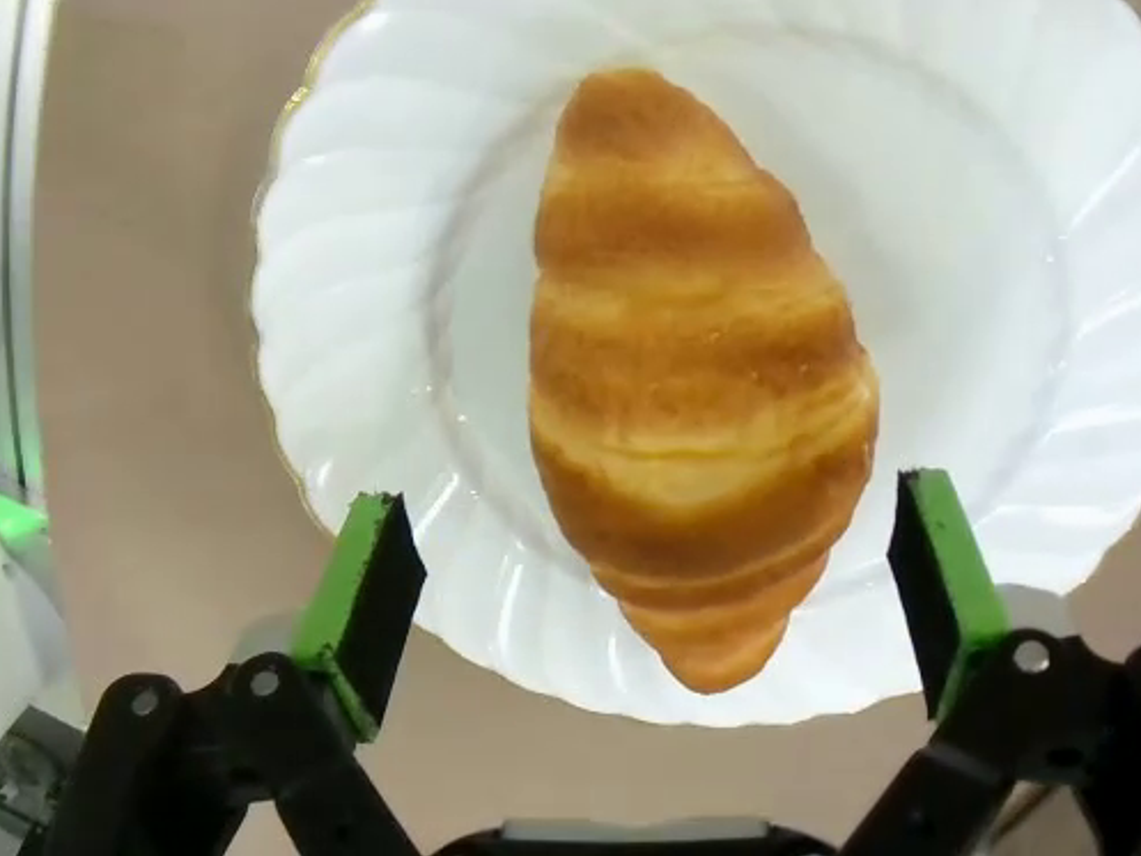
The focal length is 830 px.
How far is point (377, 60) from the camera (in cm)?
14.8
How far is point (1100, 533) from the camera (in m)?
0.184
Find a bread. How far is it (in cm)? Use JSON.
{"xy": [696, 379], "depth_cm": 13.7}
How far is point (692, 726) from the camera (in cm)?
23.5
